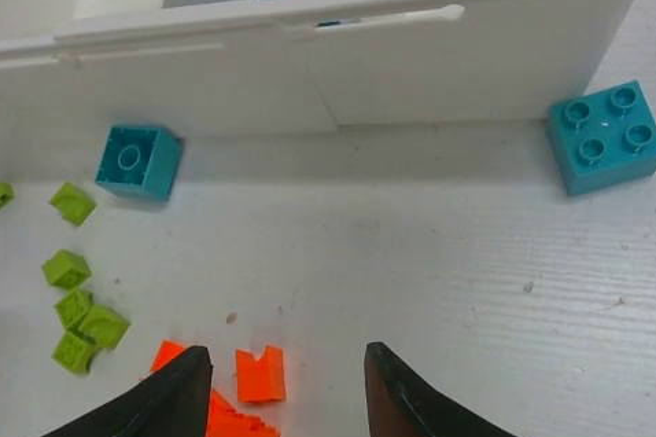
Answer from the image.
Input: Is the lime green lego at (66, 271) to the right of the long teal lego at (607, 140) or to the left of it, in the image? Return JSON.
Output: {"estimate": "left"}
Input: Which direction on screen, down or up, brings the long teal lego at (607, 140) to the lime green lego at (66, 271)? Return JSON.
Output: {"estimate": "down"}
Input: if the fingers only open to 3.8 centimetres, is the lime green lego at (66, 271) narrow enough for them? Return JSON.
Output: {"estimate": true}
